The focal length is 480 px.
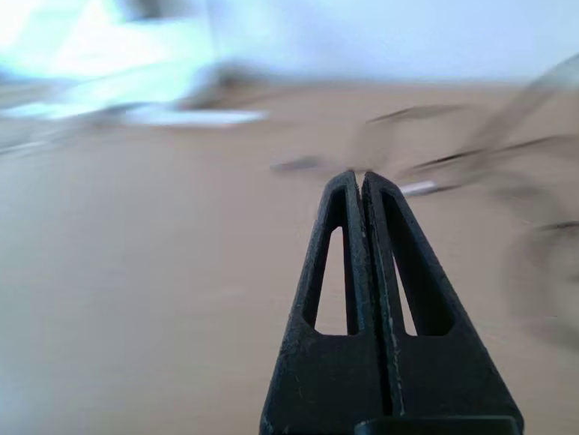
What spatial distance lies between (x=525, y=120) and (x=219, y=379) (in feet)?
1.430

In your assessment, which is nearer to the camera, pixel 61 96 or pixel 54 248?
pixel 54 248

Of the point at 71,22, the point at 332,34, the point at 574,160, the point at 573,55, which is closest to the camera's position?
the point at 574,160

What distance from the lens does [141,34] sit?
792 mm

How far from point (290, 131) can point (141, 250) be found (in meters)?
0.237

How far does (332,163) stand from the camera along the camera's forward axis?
561 millimetres

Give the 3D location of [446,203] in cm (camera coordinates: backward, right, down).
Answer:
(-47.7, 15.8, -1.4)

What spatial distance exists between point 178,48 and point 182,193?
0.313 metres

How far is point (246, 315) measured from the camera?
436 mm

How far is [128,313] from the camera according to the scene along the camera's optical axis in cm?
47.4

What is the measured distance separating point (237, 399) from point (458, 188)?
293mm

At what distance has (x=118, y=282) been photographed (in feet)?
1.674

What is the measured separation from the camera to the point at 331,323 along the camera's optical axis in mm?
384

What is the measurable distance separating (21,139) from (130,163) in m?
0.286

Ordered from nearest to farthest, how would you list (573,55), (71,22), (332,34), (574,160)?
(574,160), (573,55), (332,34), (71,22)

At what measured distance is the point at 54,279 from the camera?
54.5 cm

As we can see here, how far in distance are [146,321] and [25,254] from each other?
0.229m

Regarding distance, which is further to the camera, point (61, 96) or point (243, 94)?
point (61, 96)

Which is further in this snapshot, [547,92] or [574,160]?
[547,92]

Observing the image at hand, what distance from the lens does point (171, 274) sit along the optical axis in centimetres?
49.6

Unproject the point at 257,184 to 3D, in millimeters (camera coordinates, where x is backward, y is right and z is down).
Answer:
(-566, -36, -39)

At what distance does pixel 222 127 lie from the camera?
0.673m

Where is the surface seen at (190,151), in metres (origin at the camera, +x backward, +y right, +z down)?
(-0.649, -0.130, -0.089)
